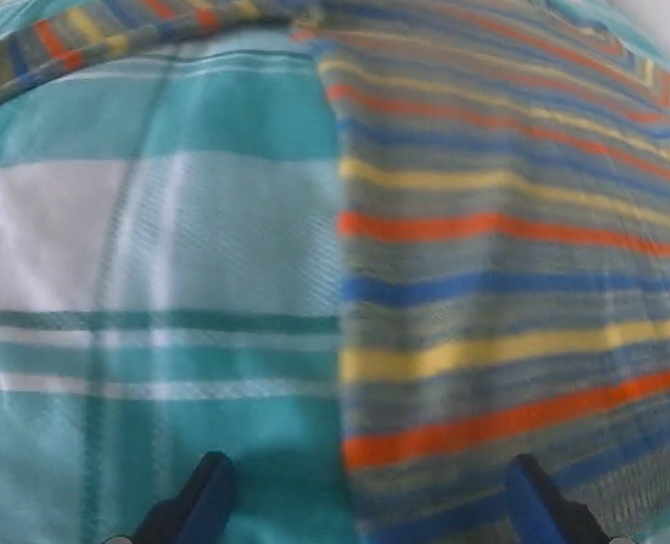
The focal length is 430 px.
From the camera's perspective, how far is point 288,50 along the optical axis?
0.22m

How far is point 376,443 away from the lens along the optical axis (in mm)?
109

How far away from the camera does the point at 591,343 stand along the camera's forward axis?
0.14 m

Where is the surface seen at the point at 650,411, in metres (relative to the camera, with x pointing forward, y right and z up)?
(0.129, 0.123, -0.050)

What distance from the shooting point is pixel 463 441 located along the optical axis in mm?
114

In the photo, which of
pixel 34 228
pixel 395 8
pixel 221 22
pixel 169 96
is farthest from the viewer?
pixel 395 8

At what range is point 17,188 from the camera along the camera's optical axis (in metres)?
0.14

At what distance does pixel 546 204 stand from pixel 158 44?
0.739ft

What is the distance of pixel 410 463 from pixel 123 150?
6.31 inches

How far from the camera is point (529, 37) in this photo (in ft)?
1.00

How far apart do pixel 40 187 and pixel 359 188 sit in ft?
0.42

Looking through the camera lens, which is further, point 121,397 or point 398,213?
point 398,213

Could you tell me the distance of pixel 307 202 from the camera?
0.16 metres

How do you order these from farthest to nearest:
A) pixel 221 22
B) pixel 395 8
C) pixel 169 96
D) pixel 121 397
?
pixel 395 8
pixel 221 22
pixel 169 96
pixel 121 397

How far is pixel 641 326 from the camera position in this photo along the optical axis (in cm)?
14.9

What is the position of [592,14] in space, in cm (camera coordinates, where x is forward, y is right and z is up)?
(44.8, 34.4, 38.6)

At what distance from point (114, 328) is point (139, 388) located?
0.02 meters

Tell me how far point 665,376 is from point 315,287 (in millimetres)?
149

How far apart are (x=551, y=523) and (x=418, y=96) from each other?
0.651 feet

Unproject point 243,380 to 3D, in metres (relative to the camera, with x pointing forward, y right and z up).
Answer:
(0.117, -0.026, -0.030)

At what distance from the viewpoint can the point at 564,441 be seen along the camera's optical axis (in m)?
0.12

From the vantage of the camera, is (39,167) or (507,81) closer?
(39,167)

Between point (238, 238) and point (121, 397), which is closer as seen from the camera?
point (121, 397)
